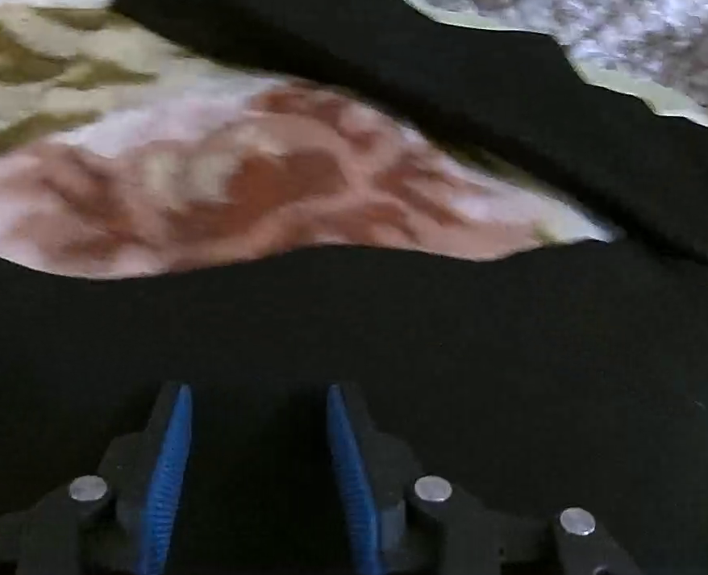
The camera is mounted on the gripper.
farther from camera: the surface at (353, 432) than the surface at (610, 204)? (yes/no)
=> no
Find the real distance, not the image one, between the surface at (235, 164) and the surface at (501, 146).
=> about 12.6 centimeters
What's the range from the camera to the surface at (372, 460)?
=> about 9.1 centimeters
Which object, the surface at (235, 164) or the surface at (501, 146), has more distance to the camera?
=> the surface at (501, 146)
